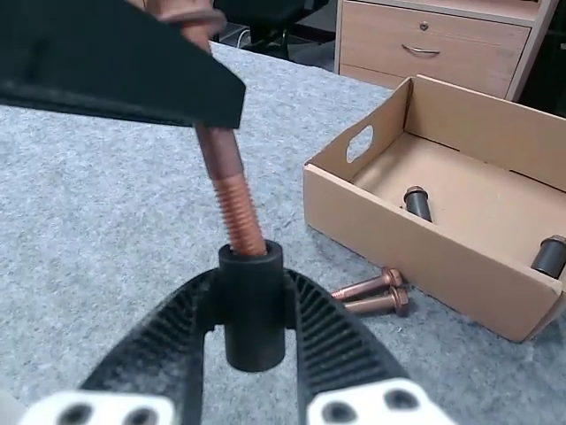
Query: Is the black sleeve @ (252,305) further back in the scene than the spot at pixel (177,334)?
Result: yep
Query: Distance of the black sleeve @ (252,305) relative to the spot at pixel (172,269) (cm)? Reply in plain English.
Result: From the spot at pixel (172,269) to the black sleeve @ (252,305) it is 20.7 cm.
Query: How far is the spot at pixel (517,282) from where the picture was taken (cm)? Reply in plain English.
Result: From where the picture was taken, the spot at pixel (517,282) is about 22.9 cm away.
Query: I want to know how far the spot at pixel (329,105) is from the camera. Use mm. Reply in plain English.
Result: Seen from the camera, the spot at pixel (329,105) lies at a depth of 465 mm.
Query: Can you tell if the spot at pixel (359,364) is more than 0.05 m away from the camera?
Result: yep
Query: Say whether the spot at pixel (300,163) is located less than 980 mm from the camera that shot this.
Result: yep
